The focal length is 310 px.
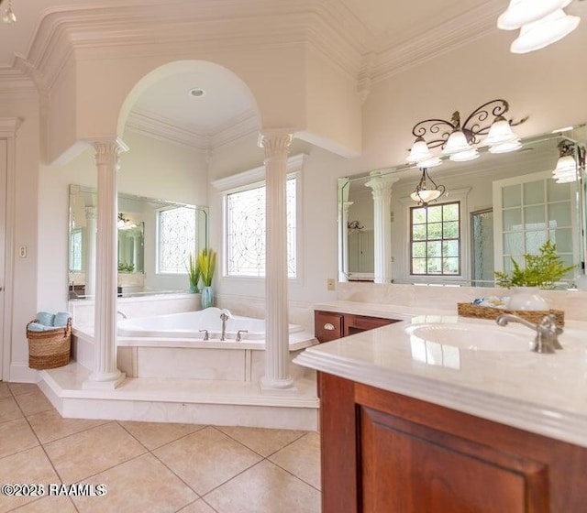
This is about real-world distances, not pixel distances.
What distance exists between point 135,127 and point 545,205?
3.81 metres

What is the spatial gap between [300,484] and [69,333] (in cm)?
240

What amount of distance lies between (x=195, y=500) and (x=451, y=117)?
9.22 ft

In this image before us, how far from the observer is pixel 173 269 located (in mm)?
3828

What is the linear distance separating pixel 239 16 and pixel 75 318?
2933 mm

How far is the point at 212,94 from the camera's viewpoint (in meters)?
3.01

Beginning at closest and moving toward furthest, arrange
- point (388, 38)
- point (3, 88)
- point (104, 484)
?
point (104, 484) < point (388, 38) < point (3, 88)

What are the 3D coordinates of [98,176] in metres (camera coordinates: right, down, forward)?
(-1.41, -0.58, 2.23)

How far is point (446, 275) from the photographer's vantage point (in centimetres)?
226

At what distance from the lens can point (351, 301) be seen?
270cm

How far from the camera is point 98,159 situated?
7.29ft

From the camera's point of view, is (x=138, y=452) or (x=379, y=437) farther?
(x=138, y=452)

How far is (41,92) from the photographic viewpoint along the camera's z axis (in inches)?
110

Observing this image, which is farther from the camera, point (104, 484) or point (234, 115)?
point (234, 115)

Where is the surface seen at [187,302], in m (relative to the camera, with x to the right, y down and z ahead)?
(-1.30, 0.57, 3.78)

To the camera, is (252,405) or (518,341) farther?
(252,405)

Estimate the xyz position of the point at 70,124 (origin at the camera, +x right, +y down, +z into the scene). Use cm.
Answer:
(-169, -100, 233)

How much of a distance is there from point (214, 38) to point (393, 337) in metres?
2.25

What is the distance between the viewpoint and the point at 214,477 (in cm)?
160

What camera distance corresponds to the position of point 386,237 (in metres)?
2.59

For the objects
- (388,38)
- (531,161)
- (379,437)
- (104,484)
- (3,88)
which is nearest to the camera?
(379,437)

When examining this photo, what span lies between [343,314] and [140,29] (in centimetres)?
244

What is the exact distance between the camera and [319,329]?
2494 millimetres
